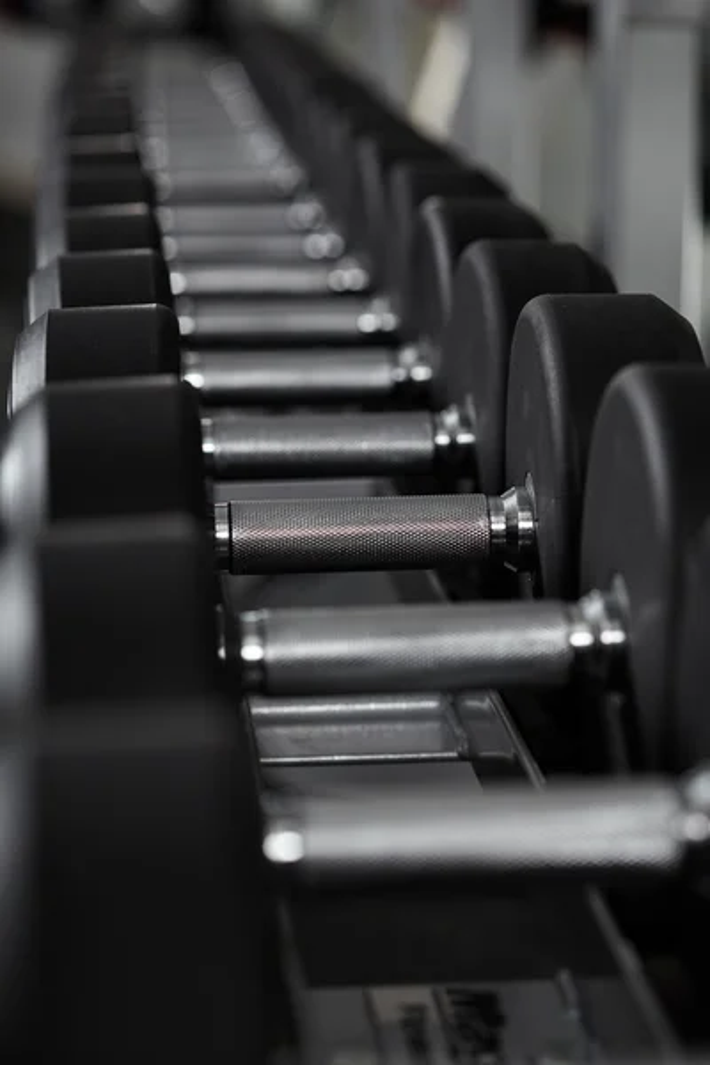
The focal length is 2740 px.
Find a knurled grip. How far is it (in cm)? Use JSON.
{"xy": [481, 835], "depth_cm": 90.6}
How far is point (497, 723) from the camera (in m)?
1.25
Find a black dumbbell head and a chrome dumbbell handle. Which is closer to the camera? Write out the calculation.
Black dumbbell head: at (146, 886), depth ≈ 78.6 cm
Chrome dumbbell handle: at (428, 646), depth ≈ 105.2 cm
Comparison: 78.6 < 105.2
Closer: black dumbbell head
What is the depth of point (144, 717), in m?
0.82
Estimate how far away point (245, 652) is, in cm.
105.0
